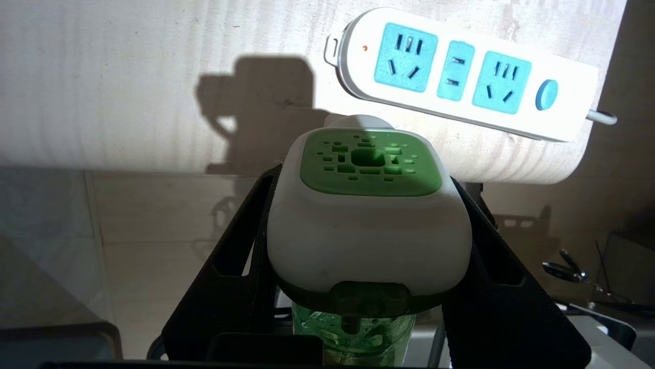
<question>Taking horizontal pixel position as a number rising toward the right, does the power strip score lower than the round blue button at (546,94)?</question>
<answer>Yes</answer>
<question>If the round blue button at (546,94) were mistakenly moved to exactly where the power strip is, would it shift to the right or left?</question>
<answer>Left</answer>
